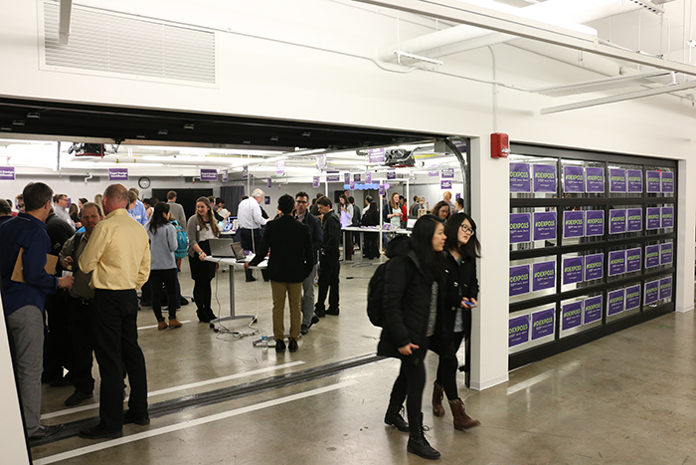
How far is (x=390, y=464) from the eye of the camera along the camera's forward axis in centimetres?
308

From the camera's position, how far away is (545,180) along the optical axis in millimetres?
5172

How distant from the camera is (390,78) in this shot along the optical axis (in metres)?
3.82

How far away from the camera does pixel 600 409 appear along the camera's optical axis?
3906mm

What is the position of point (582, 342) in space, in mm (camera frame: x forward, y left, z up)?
(5684, -2662, -1243)

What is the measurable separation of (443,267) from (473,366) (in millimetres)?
1618

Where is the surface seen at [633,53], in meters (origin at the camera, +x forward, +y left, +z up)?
(3.27, -1.87, 1.17)

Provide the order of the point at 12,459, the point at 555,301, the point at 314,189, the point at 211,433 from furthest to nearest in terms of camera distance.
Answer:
1. the point at 314,189
2. the point at 555,301
3. the point at 211,433
4. the point at 12,459

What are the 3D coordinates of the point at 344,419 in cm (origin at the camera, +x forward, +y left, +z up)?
(373, 3, -139)

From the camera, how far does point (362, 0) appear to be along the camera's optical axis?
1.93 meters

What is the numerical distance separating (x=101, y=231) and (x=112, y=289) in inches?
15.6

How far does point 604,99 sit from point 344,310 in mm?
4423

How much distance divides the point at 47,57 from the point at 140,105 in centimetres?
48

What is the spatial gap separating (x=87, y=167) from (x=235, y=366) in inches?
406

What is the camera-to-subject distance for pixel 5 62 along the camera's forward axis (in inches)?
94.3

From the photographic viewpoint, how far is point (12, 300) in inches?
126

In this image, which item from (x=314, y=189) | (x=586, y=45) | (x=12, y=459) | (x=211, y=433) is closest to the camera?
(x=12, y=459)

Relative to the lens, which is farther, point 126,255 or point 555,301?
point 555,301

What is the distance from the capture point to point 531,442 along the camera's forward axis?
336 cm

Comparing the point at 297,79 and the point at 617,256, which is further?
the point at 617,256

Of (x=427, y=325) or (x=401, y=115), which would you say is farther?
(x=401, y=115)

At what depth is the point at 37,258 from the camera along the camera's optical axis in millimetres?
3266

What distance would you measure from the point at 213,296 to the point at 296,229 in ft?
14.0
